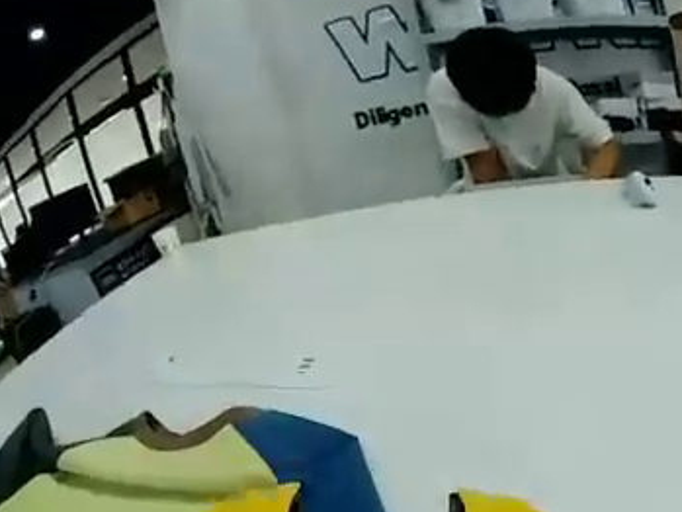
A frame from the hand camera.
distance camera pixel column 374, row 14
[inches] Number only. 89.1
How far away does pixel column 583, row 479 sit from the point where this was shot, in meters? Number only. 0.191
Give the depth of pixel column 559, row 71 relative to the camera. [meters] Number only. 2.015
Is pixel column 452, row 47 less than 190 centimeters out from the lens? Yes
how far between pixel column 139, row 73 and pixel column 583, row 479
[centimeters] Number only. 428.9
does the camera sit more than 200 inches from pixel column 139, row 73 No
